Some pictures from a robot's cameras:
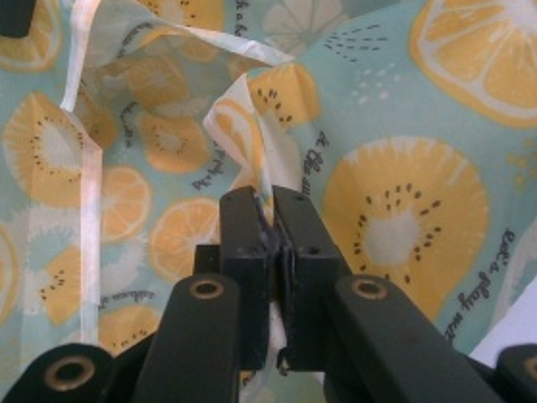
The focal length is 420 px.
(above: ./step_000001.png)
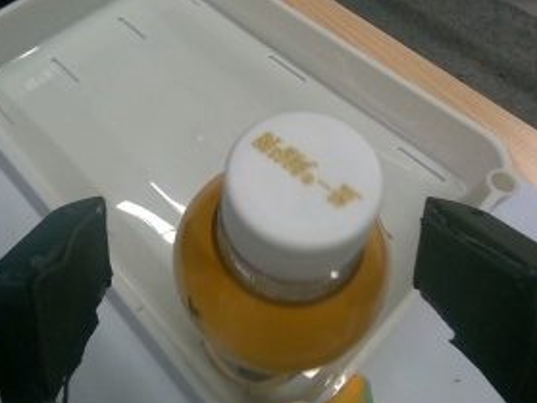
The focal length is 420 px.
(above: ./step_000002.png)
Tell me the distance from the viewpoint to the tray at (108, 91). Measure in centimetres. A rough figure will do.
29 centimetres
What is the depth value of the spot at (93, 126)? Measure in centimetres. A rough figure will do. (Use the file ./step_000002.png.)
28 centimetres
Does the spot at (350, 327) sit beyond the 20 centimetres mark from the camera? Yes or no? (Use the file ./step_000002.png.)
No
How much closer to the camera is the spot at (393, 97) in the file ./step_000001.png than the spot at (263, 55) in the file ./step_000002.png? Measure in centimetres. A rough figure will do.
21 centimetres
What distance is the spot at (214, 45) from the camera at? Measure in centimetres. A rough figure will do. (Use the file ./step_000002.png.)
32 centimetres
